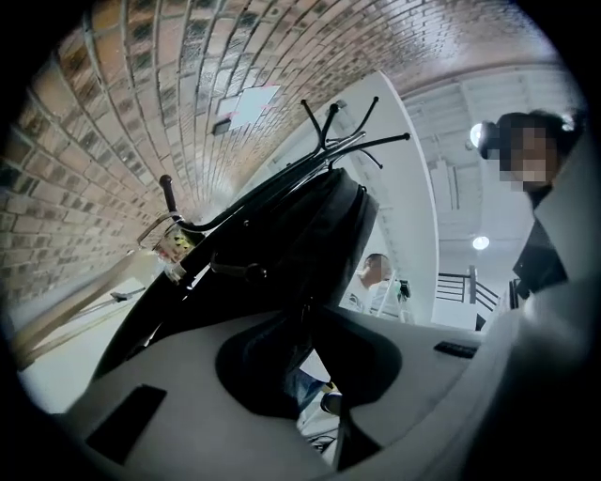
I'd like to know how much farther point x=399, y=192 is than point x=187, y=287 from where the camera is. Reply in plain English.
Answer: The camera's distance to point x=399, y=192 is greater than its distance to point x=187, y=287 by 129.4 cm.
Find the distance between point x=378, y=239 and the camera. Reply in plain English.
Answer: In camera coordinates, point x=378, y=239 has a depth of 218.5 cm.
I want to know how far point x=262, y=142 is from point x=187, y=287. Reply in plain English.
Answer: The actual distance between point x=262, y=142 and point x=187, y=287 is close to 137.1 cm.
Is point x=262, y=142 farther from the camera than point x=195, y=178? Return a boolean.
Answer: True
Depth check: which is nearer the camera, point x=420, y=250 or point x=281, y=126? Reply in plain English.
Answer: Of point x=420, y=250 and point x=281, y=126, the one in front from the camera's view is point x=281, y=126.
